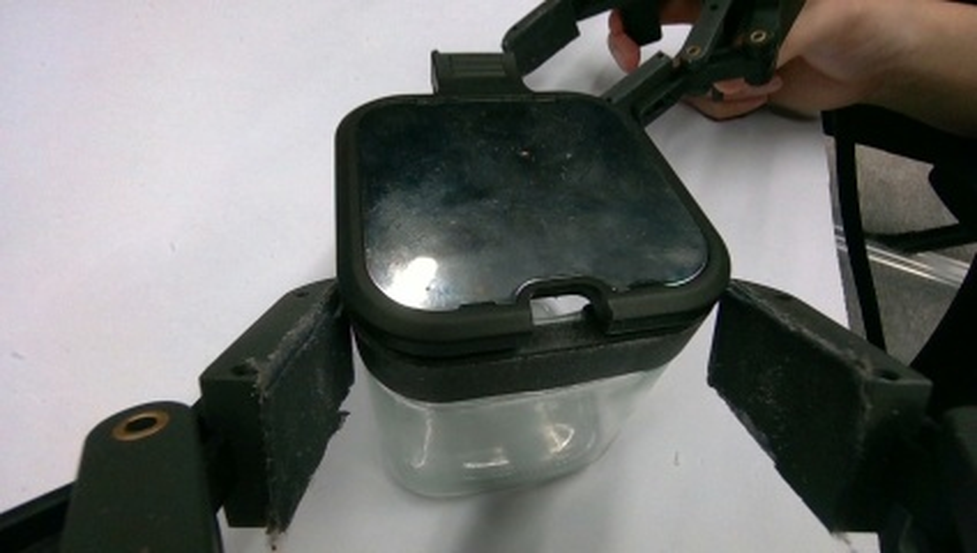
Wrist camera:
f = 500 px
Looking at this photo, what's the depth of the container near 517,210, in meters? From the lens, the container near 517,210 is about 0.103 meters away.
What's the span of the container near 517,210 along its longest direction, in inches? Taking its longest dimension, the container near 517,210 measures about 4.7 inches.
